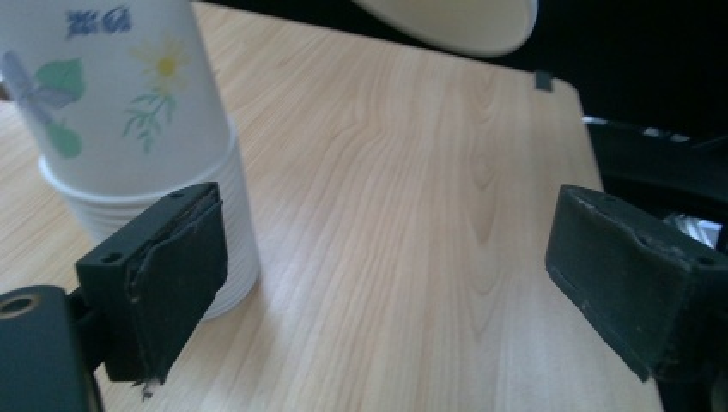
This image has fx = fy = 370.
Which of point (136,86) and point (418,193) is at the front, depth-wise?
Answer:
Point (136,86)
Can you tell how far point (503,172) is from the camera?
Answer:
32.0 cm
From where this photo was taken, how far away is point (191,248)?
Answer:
8.1 cm
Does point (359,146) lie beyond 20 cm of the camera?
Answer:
Yes
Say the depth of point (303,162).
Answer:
30.2 cm
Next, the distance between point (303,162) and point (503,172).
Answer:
17.1 cm
